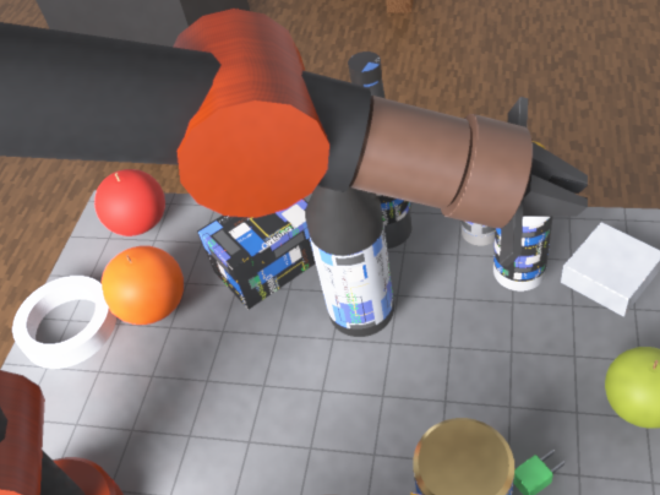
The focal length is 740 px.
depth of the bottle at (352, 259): 662 mm
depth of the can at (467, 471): 539 mm
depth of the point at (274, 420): 710 mm
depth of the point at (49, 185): 2413 mm
